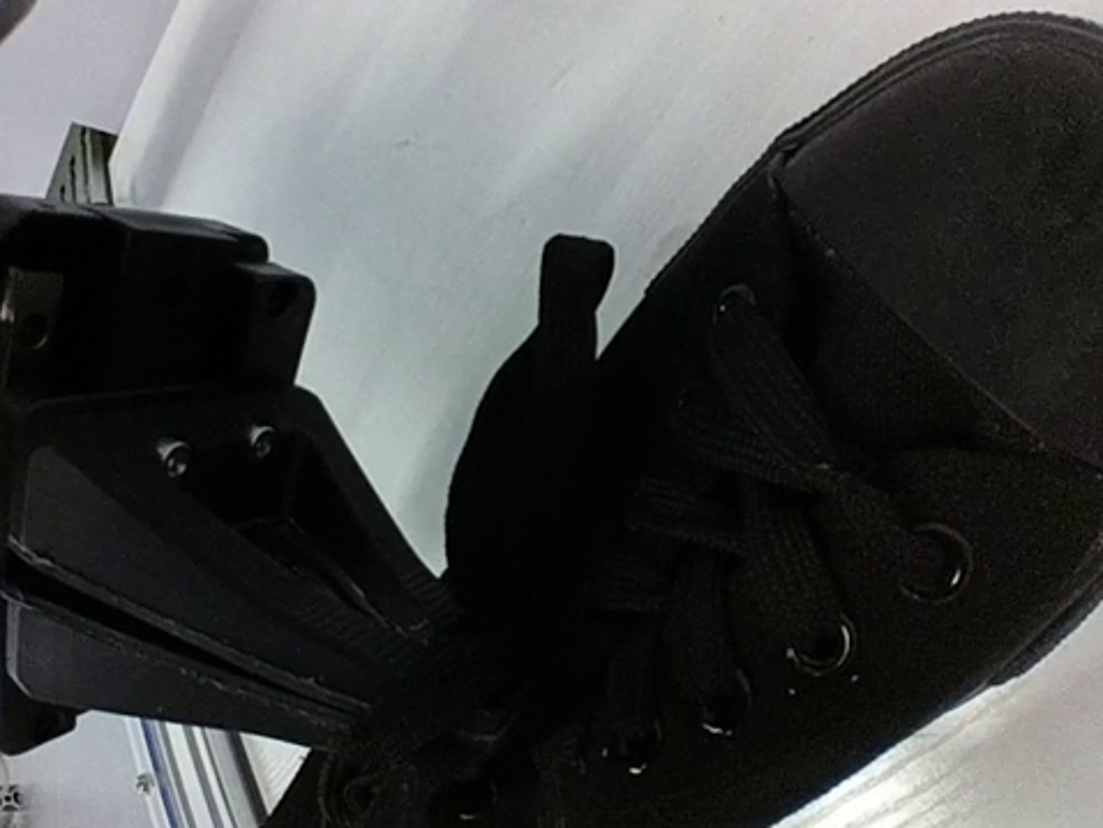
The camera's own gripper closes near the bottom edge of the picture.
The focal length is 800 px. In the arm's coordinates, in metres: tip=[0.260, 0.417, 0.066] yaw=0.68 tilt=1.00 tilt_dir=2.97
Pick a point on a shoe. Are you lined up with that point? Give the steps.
Shoe: pixel (889, 425)
Where the gripper would land if lowered vertically: (748, 709)
Gap right in the image ~ 0.044 m
Gap up in the image ~ 0.044 m
Image right, in the arm's axes = (cos(yaw), sin(yaw)) = (cos(0.68), sin(0.68)) = (0.778, 0.629)
Image up, in the arm's axes = (-sin(yaw), cos(yaw)) = (-0.629, 0.778)
Move = gap right * image right + gap up * image up = 0.044 * (0.778, 0.629) + 0.044 * (-0.629, 0.778) = (0.007, 0.062) m
New position = tip + move = (0.260, 0.417) + (0.007, 0.062) = (0.267, 0.479) m
Length of the move = sqrt(0.007**2 + 0.062**2) = 0.062 m
Lined up (within 0.02 m)? 0.062 >= 0.02, so no
